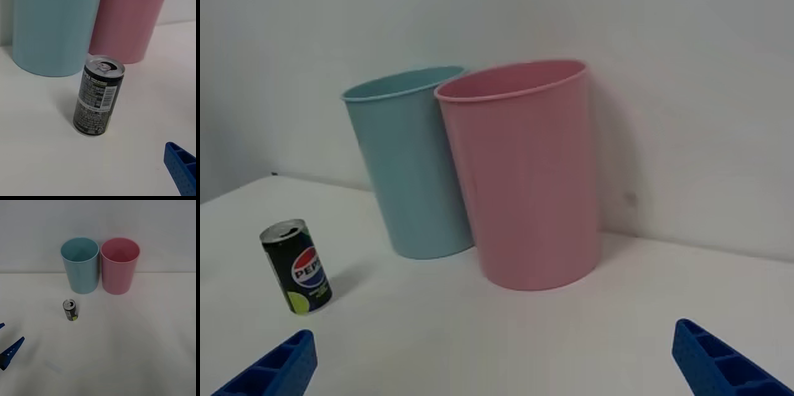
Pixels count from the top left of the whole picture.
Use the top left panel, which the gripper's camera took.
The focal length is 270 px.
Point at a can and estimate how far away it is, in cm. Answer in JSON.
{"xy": [97, 95], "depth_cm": 34.2}
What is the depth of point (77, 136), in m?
0.375
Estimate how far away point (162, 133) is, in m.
0.400
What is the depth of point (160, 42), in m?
0.718
